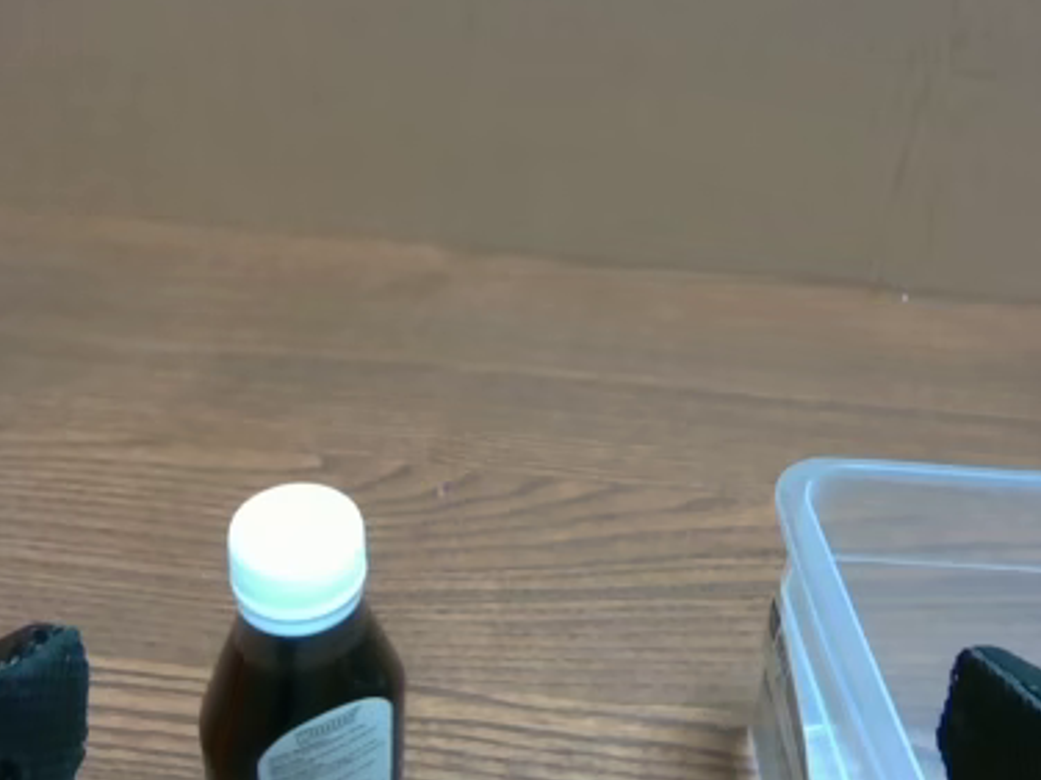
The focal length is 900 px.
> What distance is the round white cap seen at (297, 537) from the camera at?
~19.5cm
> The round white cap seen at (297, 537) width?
~2.8cm
